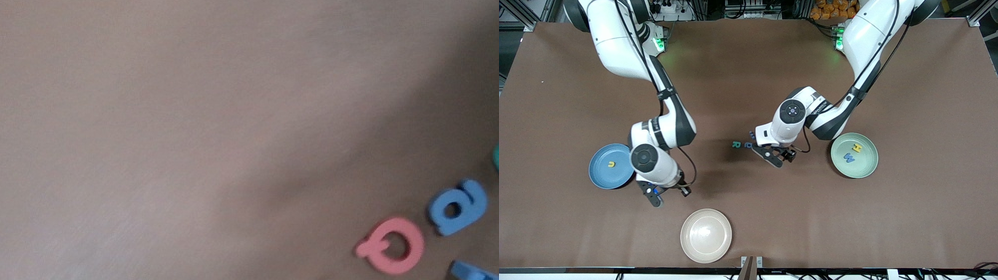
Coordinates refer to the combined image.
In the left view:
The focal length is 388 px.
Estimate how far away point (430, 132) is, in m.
0.227
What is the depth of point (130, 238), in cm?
22.5
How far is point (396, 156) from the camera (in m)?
0.227
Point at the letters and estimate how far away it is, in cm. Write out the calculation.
Location: (445, 223)
Opposite edges: (431, 221), (486, 192)
Span in pixels = sqrt((486 - 431)^2 + (221 - 192)^2) = 62 px
Real span ≈ 3.5 cm
Depth = focal length * real span / span in pixels = 388 * 3.5 / 62 = 21.9 cm
